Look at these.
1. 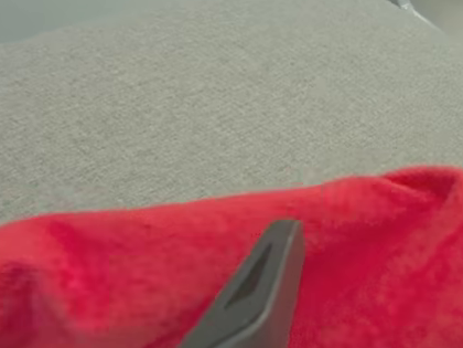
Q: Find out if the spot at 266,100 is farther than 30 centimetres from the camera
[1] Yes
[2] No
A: [1] Yes
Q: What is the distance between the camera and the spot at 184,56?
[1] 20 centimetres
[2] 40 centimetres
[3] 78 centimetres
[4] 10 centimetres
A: [2] 40 centimetres
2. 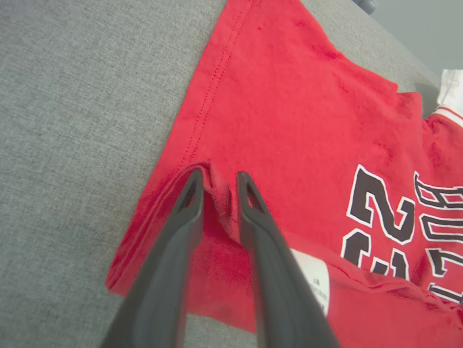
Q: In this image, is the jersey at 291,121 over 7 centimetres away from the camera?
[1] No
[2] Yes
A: [2] Yes
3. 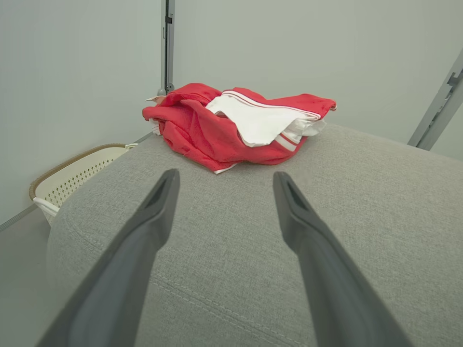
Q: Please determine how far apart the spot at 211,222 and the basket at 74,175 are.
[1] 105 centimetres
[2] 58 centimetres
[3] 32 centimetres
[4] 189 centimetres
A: [2] 58 centimetres
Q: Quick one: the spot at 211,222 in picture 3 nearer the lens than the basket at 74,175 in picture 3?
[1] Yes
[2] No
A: [1] Yes
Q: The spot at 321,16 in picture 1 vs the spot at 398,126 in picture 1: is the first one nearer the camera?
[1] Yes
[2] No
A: [2] No
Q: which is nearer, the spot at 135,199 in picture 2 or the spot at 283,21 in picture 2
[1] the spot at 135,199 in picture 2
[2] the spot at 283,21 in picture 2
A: [1] the spot at 135,199 in picture 2
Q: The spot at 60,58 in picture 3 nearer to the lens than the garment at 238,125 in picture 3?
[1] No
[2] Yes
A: [1] No
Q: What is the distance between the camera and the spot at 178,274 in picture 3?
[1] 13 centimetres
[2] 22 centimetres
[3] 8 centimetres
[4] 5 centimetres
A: [2] 22 centimetres
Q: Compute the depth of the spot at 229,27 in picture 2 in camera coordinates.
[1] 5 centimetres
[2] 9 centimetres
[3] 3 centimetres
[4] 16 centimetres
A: [4] 16 centimetres
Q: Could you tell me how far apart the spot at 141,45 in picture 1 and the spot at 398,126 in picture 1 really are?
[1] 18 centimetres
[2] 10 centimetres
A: [1] 18 centimetres
